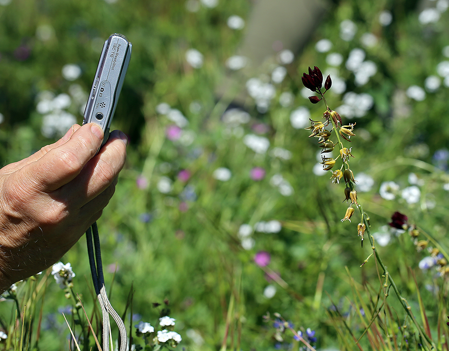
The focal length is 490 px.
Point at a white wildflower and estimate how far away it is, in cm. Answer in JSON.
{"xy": [63, 274], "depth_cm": 41.0}
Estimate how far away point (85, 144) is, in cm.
35.8
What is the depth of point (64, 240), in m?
0.379
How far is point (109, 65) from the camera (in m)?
0.384
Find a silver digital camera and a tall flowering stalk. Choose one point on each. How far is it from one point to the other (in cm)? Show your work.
Silver digital camera: at (108, 83), depth ≈ 38.6 cm
Tall flowering stalk: at (348, 176), depth ≈ 35.1 cm
Difference in the image plane ≈ 19.5 cm
Depth difference = 38.6 − 35.1 = 3.5 cm
Total distance = √(difference in the image plane² + depth difference²) = √(19.5² + 3.5²) = 19.8 cm
